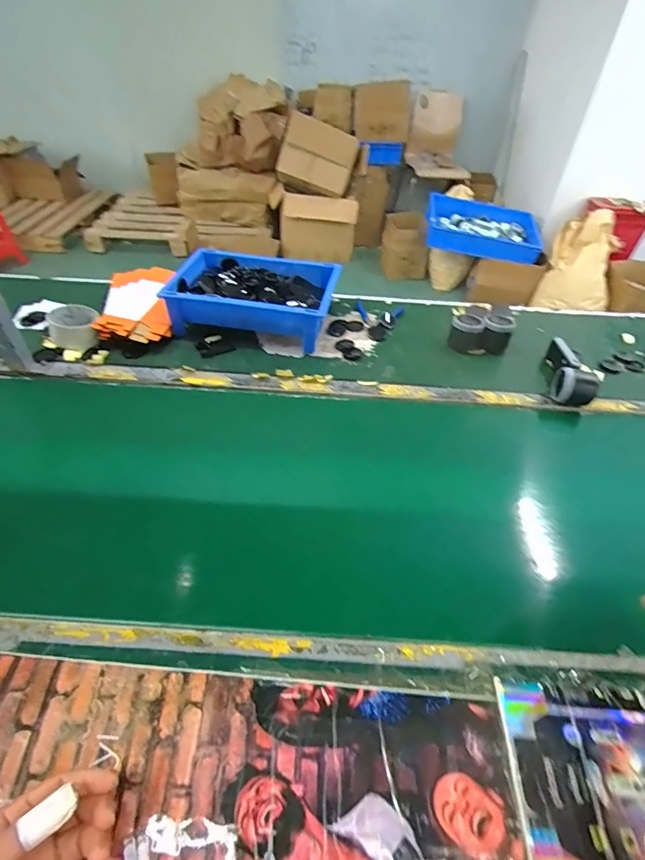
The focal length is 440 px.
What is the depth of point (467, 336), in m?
0.810
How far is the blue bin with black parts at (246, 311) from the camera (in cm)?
88.8
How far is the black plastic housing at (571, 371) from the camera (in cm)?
77.1
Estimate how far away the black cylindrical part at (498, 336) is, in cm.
82.6
